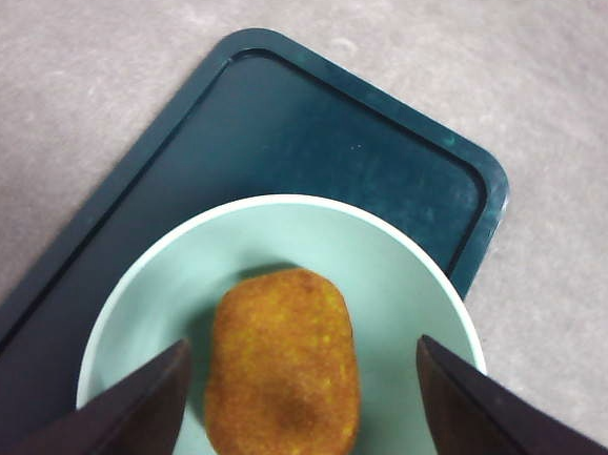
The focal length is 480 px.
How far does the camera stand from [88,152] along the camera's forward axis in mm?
224

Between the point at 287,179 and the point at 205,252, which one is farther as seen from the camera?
the point at 287,179

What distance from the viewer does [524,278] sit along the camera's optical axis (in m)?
0.227

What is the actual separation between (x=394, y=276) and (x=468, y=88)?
0.142m

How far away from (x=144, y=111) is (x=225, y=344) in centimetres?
13.0

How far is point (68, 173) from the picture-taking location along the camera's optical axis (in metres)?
0.219

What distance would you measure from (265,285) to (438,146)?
0.123 metres

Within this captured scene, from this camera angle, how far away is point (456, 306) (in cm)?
15.5

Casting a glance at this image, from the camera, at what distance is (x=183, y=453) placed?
17.9cm

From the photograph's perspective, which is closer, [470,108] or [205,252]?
[205,252]

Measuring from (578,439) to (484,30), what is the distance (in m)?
0.257

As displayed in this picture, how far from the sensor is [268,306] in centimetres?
16.5

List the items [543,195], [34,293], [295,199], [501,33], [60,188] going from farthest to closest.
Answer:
[501,33]
[543,195]
[60,188]
[34,293]
[295,199]

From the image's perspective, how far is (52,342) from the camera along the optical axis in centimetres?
19.1

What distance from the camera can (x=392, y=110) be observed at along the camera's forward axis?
243mm

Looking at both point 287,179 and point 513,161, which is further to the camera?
point 513,161

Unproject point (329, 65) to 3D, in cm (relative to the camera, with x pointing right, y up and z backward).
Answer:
(1.3, 8.4, -24.9)

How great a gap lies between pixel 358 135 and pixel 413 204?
0.148 feet

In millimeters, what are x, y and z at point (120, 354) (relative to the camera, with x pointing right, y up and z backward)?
(-58, -40, -150)

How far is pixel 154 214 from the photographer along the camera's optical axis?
21.5 centimetres

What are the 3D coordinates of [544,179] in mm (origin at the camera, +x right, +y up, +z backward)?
(124, 25, -248)

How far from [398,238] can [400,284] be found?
0.020 metres

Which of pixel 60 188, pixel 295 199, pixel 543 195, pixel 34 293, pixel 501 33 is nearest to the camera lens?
pixel 295 199
